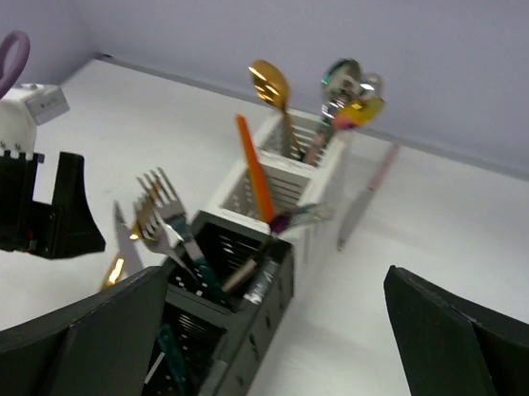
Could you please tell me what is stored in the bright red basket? There is no bright red basket in view; the utensils are in black and white ones.
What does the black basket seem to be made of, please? Most likely plastic.
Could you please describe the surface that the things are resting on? They are resting on a plain white surface, like a tabletop.
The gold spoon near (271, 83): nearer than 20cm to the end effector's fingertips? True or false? False
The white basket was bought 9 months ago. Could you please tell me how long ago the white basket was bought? 9 months ago.
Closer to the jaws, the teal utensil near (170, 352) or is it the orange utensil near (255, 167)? The teal utensil
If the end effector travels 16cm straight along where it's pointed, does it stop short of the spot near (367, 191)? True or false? True
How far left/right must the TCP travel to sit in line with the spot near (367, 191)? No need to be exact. 14cm to the right
